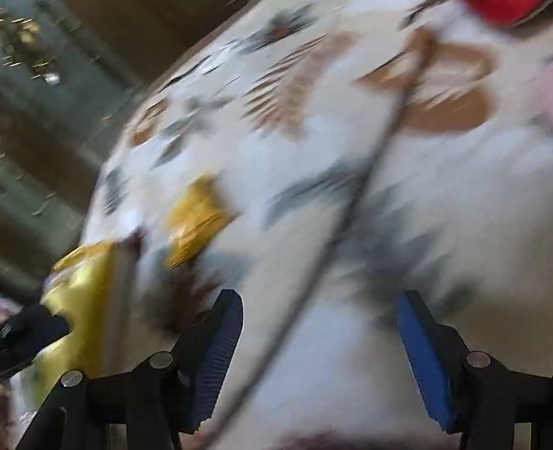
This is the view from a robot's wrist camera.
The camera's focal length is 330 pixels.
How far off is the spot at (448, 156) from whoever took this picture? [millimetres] 181 millimeters
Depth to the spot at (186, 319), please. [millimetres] 258 millimeters
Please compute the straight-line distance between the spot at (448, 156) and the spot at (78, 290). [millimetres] 351 millimeters
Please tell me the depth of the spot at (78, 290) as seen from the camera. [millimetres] 292 millimeters
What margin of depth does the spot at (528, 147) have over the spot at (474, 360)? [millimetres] 78 millimeters
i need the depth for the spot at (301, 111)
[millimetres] 298 millimeters
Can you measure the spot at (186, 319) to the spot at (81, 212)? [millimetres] 1587 millimeters
